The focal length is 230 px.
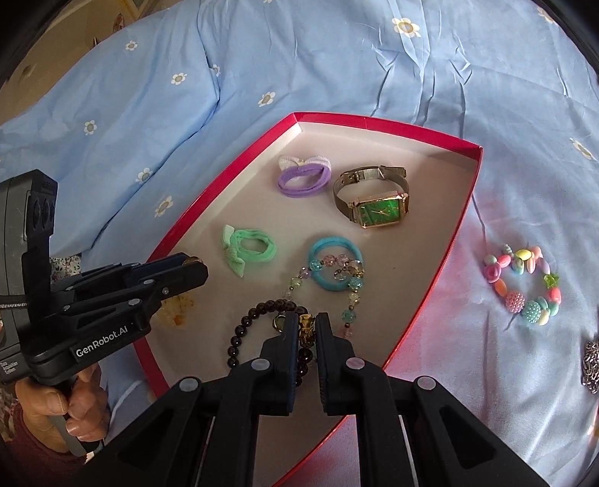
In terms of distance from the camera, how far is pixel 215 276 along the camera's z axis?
181 millimetres

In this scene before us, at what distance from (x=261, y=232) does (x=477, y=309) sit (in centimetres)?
16.2

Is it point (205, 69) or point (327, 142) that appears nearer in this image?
point (327, 142)

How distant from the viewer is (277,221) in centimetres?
19.4

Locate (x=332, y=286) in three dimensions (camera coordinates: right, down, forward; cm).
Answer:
(2.0, 2.6, 14.0)

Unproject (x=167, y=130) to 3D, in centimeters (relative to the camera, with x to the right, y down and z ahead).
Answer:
(-35.0, -30.5, 49.8)

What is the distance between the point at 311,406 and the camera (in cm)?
10.3

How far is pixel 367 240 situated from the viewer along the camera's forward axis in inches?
6.08

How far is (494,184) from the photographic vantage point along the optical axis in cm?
15.0

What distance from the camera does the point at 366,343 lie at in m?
0.114

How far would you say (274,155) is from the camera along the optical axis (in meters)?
0.254

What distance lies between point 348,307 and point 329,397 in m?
0.072

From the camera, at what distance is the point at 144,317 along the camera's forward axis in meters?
0.095

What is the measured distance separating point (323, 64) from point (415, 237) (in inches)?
15.56

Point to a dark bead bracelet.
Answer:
[246,321]

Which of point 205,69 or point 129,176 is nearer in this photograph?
point 129,176

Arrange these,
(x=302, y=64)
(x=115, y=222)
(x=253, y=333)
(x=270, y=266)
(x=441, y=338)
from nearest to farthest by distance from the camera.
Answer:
(x=441, y=338) < (x=253, y=333) < (x=270, y=266) < (x=302, y=64) < (x=115, y=222)

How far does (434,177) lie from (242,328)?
0.610 ft
